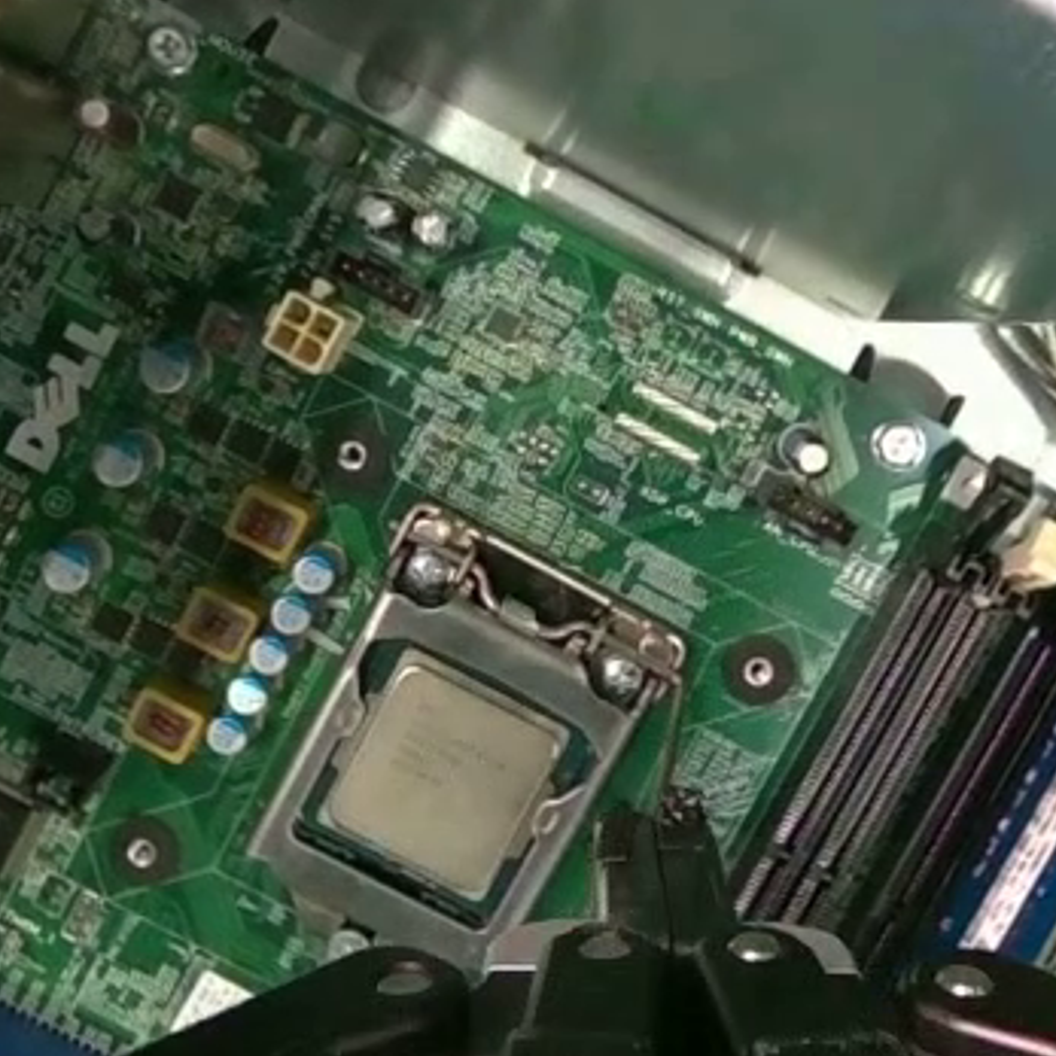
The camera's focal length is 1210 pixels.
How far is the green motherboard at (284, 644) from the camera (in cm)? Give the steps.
True size ≈ 16.0 cm
Opposite edges: (74, 1039), (521, 201)
Apparent size = √((521 - 74)² + (1039 - 201)²) = 950 px
Distance = focal length × true size / apparent size = 1210 × 16.0 / 950 = 20.4 cm
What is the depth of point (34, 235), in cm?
19.4
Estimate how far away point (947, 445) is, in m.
0.197
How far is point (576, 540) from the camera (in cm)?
19.8
